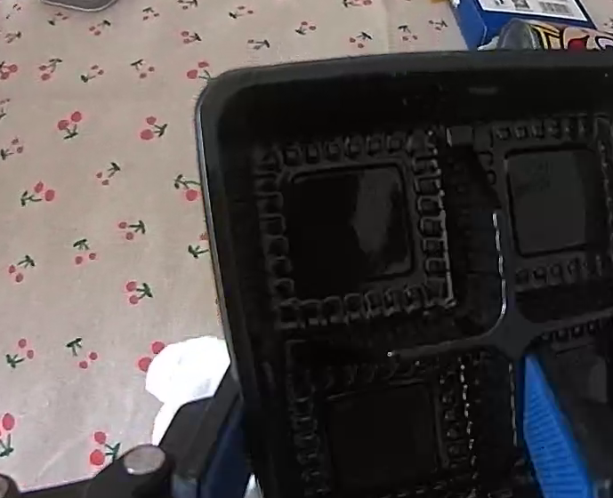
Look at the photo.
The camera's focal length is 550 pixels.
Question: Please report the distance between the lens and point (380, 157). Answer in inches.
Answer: 4.6 in

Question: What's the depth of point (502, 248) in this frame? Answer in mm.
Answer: 114 mm

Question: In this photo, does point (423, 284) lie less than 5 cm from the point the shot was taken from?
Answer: no

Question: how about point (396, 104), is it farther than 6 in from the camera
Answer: no

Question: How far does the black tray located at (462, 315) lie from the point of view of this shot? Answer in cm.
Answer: 11.8 cm

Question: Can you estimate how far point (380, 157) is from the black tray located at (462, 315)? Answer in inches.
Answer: 1.6 in

